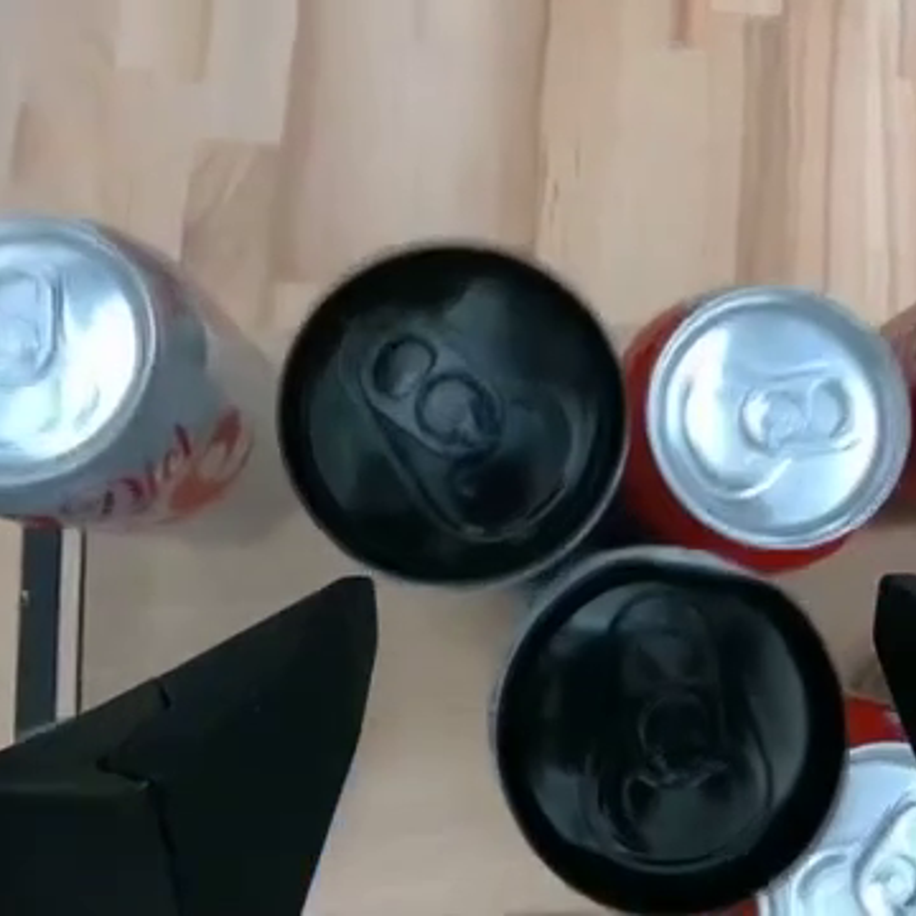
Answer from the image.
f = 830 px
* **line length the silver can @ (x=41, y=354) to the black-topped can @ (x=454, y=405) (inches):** 3
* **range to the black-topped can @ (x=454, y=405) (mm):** 130
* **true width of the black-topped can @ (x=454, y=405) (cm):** 5
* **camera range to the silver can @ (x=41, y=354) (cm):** 16
